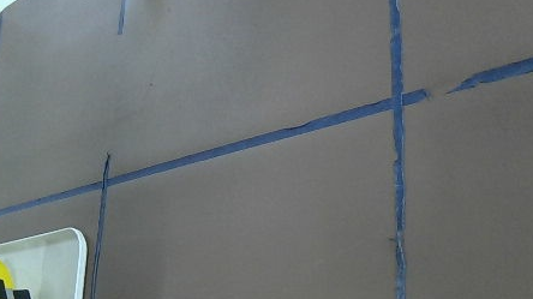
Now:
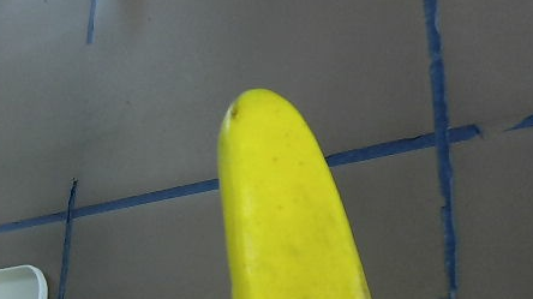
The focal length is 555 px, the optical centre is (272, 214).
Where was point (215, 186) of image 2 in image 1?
[219, 153]
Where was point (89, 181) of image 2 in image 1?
[120, 154]
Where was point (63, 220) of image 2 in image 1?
[99, 188]
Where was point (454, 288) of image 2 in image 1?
[401, 229]
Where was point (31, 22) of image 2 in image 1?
[74, 17]
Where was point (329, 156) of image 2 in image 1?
[309, 122]
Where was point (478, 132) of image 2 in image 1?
[425, 95]
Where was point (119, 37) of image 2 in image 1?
[144, 27]
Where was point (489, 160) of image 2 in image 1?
[433, 119]
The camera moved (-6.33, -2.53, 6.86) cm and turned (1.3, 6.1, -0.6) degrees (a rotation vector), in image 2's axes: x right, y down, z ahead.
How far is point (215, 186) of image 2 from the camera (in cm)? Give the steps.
Match in image 1: (219, 153)
Lens distortion: small
Corrected for the turn = (219, 153) rotated by (-1.3, -6.1, 0.6) degrees = (159, 164)
Parallax in x = 159 - 215 = -56 px
Pixels from centre = 159 - 272 = -113 px
Depth = (focal length * move right - pixels from centre * move ahead) / parallax = (555 * (-6.33) - (-113) * 6.86) / (-56) = (-3513.15 - (-775.18)) / (-56) = -2737.97 / (-56) = 48.9 cm
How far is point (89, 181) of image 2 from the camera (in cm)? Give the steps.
Match in image 1: (120, 154)
Lens distortion: small
Corrected for the turn = (120, 154) rotated by (-1.3, -6.1, 0.6) degrees = (55, 163)
Parallax in x = 55 - 89 = -34 px
Pixels from centre = 55 - 272 = -217 px
Depth = (focal length * move right - pixels from centre * move ahead) / parallax = (555 * (-6.33) - (-217) * 6.86) / (-34) = (-3513.15 - (-1488.62)) / (-34) = -2024.53 / (-34) = 59.5 cm
